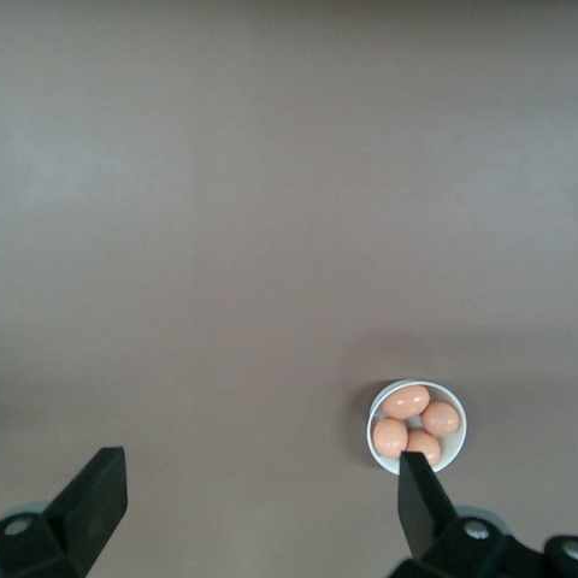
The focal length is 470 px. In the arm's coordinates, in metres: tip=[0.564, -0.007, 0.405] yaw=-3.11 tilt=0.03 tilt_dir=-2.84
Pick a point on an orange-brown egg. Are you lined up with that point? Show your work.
Orange-brown egg: at (440, 416)
Spot straight below the gripper: (273, 304)
Gap right in the image ~ 0.196 m
Gap up in the image ~ -0.132 m
Image right, in the arm's axes = (cos(yaw), sin(yaw)) = (cos(-3.11), sin(-3.11)) = (-1.000, -0.032)
Image up, in the arm's axes = (-sin(yaw), cos(yaw)) = (0.032, -1.000)
Move = gap right * image right + gap up * image up = 0.196 * (-1.000, -0.032) + (-0.132) * (0.032, -1.000) = (-0.200, 0.126) m
Goal = tip + move = (0.564, -0.007) + (-0.200, 0.126) = (0.364, 0.119) m
Length of the move = sqrt((-0.200)**2 + 0.126**2) = 0.236 m
Lined up (within 0.02 m)? 0.236 >= 0.02, so no
